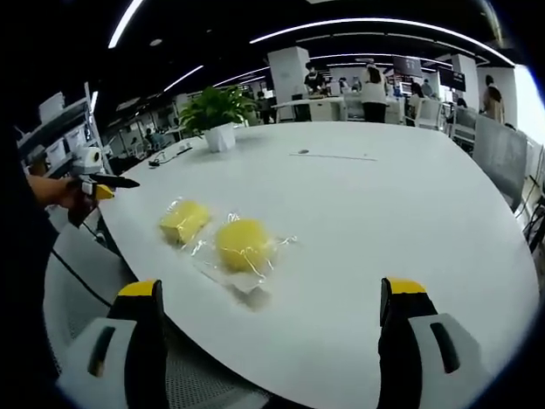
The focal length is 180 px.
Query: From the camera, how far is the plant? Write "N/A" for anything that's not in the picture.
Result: The depth is 719 mm.
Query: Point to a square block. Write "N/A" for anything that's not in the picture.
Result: x=185, y=220
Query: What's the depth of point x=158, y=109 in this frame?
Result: Roughly 5040 mm from the viewpoint.
